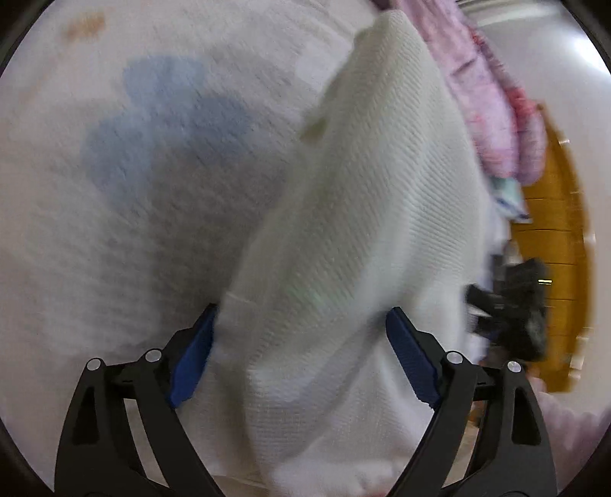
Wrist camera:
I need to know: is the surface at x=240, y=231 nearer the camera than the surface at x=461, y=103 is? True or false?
true
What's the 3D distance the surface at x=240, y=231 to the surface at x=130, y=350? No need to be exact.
7 centimetres
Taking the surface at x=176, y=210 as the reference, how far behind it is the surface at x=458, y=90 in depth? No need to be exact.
23 centimetres
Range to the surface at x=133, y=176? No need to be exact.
7 centimetres
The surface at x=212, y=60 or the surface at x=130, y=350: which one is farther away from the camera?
the surface at x=212, y=60
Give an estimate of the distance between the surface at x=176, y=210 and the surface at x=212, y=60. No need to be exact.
9 centimetres
